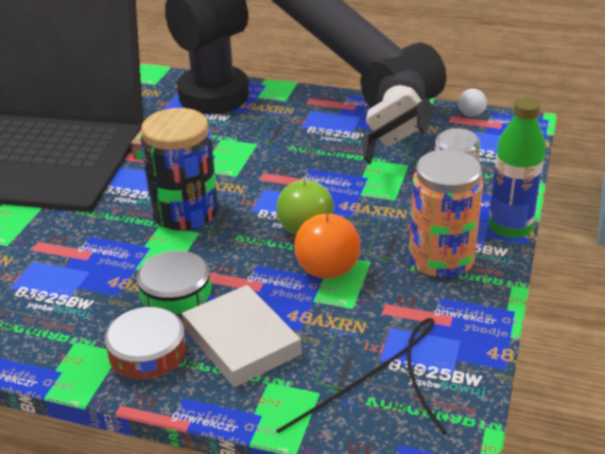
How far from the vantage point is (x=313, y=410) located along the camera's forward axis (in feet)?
3.062

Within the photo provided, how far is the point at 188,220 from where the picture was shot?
3.866ft

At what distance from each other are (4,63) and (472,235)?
77.0cm

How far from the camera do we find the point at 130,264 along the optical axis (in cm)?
114.0

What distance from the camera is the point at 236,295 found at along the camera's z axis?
3.445ft

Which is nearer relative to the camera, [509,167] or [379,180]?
[509,167]

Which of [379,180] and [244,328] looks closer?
[244,328]

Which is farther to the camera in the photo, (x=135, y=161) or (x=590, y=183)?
(x=590, y=183)

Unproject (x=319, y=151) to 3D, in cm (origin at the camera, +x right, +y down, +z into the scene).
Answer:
(2.4, -11.0, 134.4)

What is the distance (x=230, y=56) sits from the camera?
1.431 m

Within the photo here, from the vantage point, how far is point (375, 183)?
1.272m

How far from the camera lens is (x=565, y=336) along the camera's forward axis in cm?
210.6

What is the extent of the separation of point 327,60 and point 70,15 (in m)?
2.010

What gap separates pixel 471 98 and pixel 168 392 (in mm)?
686

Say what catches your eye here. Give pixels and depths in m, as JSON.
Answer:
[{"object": "jar", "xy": [180, 168], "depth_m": 1.131}]

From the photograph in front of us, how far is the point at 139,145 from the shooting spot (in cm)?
132.1

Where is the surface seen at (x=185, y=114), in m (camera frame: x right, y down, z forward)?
(-0.148, -0.142, 1.160)

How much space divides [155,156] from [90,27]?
32.6 centimetres
